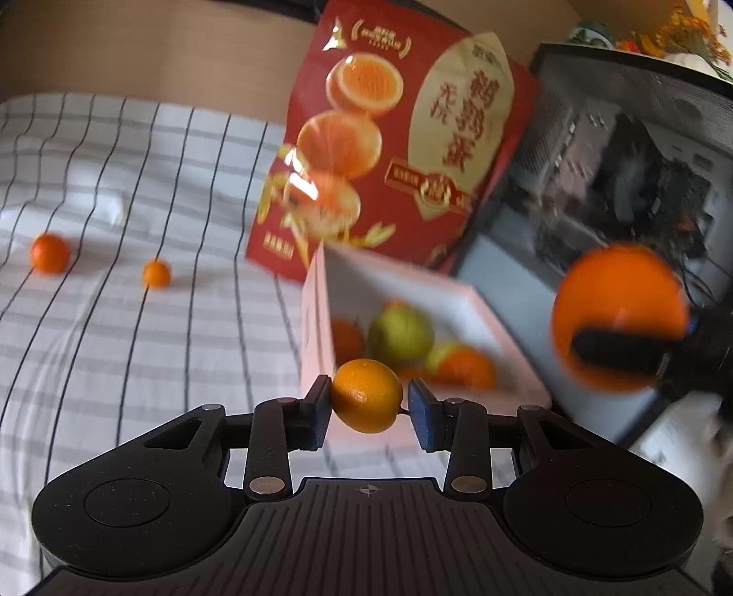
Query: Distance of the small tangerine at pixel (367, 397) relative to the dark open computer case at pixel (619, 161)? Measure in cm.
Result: roughly 35.8 centimetres
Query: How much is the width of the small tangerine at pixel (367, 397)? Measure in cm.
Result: roughly 2.9 centimetres
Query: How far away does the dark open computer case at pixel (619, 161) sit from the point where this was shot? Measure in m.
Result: roughly 0.269 metres
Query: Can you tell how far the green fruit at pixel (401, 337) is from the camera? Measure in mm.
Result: roughly 293 millimetres
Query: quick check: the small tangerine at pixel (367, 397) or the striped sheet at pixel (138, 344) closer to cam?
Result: the small tangerine
